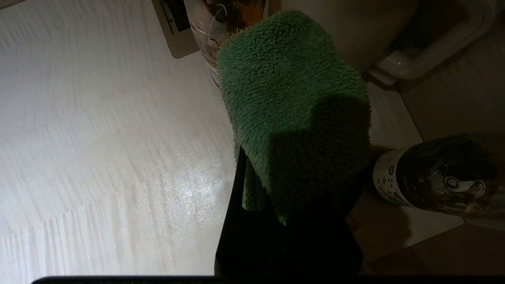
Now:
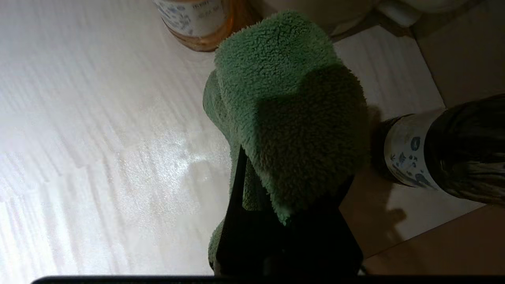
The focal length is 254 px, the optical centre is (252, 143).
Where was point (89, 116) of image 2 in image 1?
[151, 144]
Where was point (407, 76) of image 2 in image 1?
[393, 120]
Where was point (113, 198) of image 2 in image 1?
[164, 207]
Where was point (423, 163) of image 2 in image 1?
[396, 183]
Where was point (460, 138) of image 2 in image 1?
[413, 165]
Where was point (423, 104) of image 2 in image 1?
[407, 142]
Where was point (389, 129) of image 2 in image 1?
[376, 160]
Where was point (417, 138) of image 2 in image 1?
[392, 166]
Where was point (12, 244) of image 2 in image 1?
[87, 239]
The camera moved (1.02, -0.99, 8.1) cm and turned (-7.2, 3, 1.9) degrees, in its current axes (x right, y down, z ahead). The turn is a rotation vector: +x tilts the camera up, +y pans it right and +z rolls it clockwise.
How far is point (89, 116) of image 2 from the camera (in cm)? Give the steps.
Same point in image 1: (151, 144)
Lens distortion: small
With the camera's turn undone = (151, 144) rotated by (7.2, -3, -1.9) degrees = (134, 115)
Shift in x = 134 - 89 = 45 px
Pixels from centre = 134 - 252 = -118 px
Depth = (focal length * move right - pixels from centre * move ahead) / shift = (254 * 1.02 - (-118) * 8.1) / 45 = (259.08 - (-955.8)) / 45 = 1214.88 / 45 = 27.0 cm
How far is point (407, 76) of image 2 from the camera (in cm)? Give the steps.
Same point in image 1: (393, 120)
Lens distortion: small
With the camera's turn undone = (393, 120) rotated by (7.2, -3, -1.9) degrees = (377, 84)
Shift in x = 377 - 407 = -30 px
Pixels from centre = 377 - 252 = 125 px
Depth = (focal length * move right - pixels from centre * move ahead) / shift = (254 * 1.02 - 125 * 8.1) / (-30) = (259.08 - 1012.5) / (-30) = -753.42 / (-30) = 25.1 cm
